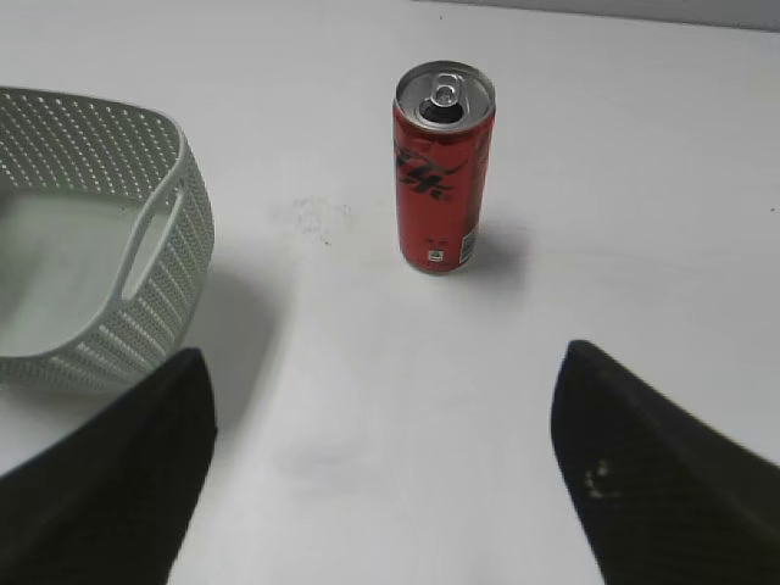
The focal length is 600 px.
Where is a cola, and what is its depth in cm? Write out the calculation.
Position in the image: (441, 166)
Opposite edges: (395, 167), (486, 167)
Span in the image = 486 - 395 = 91 px
Real span ≈ 4.9 cm
Depth = focal length * real span / span in the image = 600 * 4.9 / 91 = 32.3 cm
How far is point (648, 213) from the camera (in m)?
0.41
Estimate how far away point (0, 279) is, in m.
0.38
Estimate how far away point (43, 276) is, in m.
0.38
